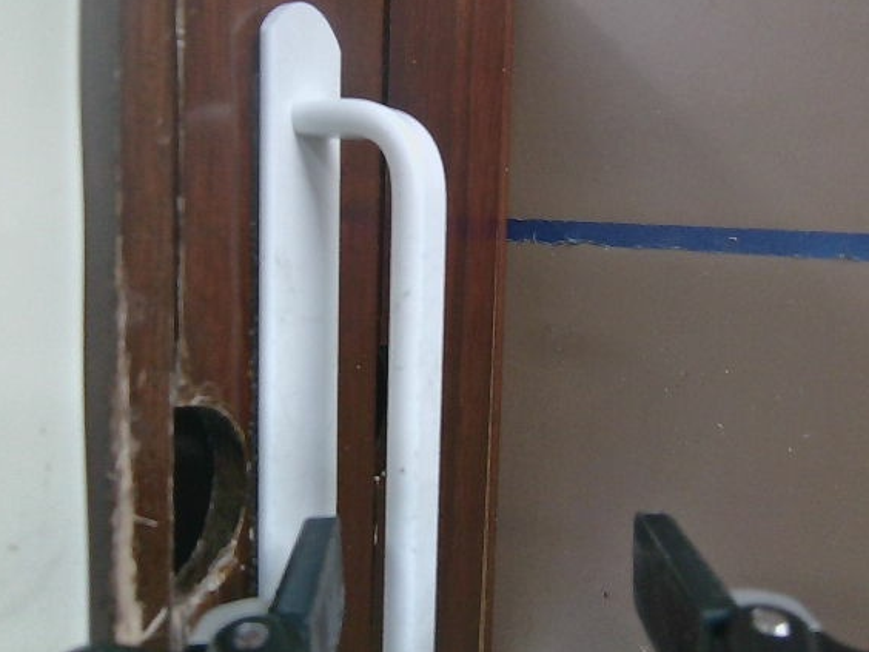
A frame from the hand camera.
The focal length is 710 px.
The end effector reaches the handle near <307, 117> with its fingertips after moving 39 mm to the left, 96 mm up and 4 mm forward.
